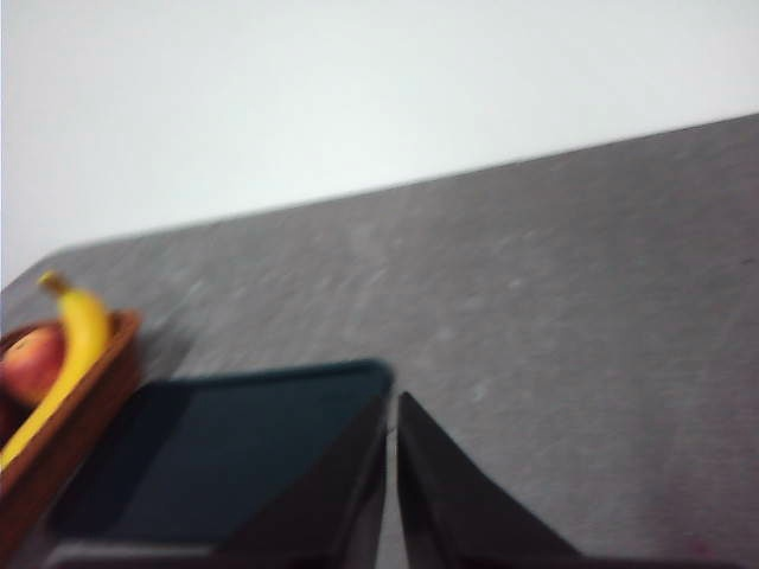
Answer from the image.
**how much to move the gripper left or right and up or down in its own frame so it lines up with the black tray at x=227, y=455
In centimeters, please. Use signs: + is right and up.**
[-12.9, -21.2]

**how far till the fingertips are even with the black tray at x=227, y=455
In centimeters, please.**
24.5

